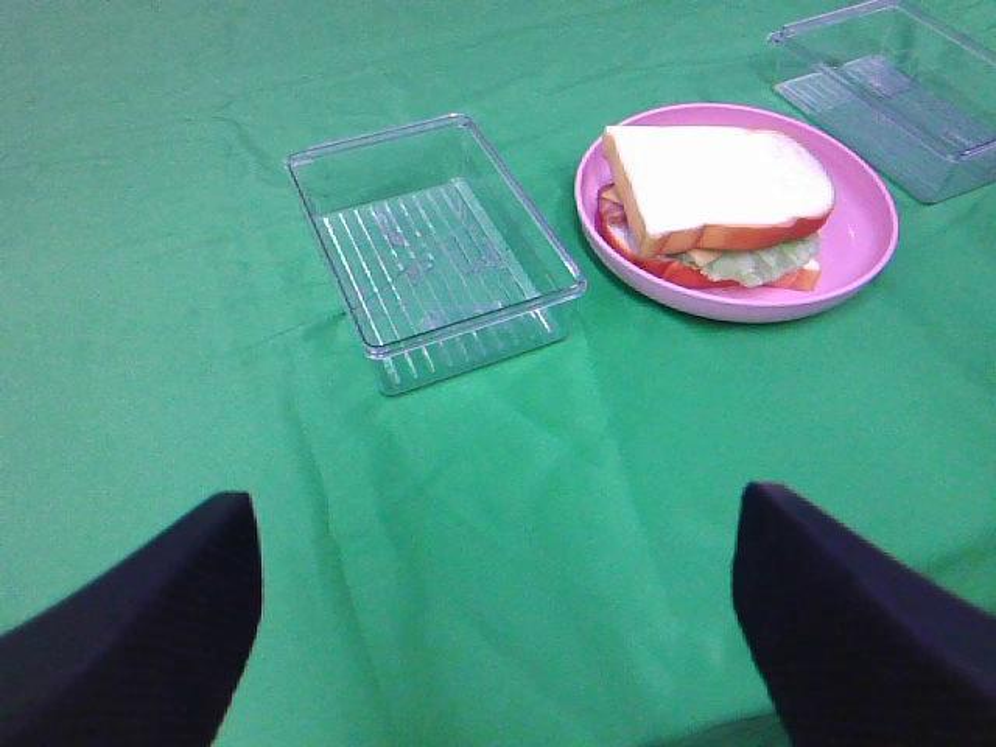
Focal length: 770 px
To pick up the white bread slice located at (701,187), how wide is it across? 13.1 centimetres
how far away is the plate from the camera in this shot 52.0 centimetres
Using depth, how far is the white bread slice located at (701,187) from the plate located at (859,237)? 12.5 centimetres
